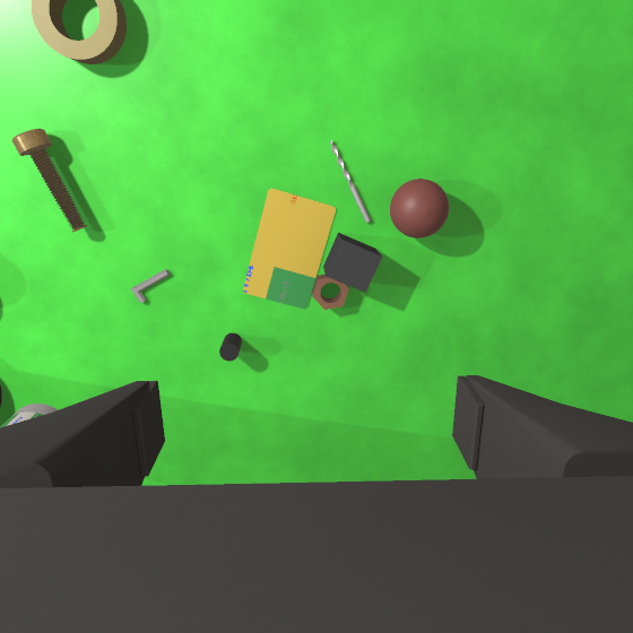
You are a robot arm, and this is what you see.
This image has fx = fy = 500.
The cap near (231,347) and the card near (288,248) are 9 cm apart.
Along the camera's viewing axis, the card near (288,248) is 39 cm out.
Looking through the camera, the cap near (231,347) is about 39 cm away.
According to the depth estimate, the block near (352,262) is 37 cm from the camera.
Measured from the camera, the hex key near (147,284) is 39 cm away.
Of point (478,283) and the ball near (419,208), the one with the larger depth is point (478,283).
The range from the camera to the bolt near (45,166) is 35 cm.
